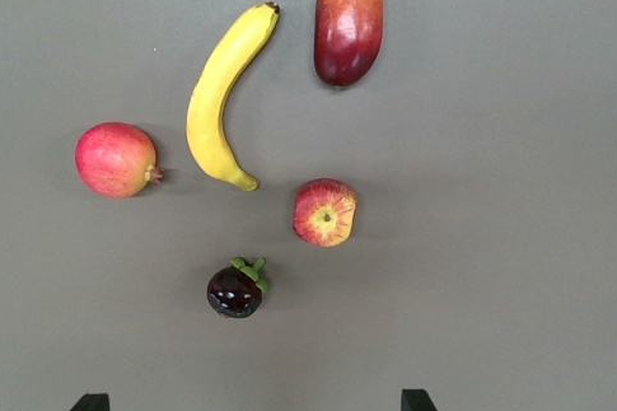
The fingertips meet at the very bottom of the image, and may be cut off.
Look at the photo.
### After going 80 cm forward, am I still short of the apple located at (325, 213)?
no

### After going 50 cm forward, am I still short of the banana located at (220, 97)?
no

### In this picture, the banana located at (220, 97) is left of the gripper or right?
left

### side-to-side offset of the apple located at (325, 213) from fingertips
Measure in cm.
4.5 right

### Tell me the up/down offset of the banana located at (220, 97) relative to the end effector's line of sight in the wrist image. Measure in cm.
15.2 up

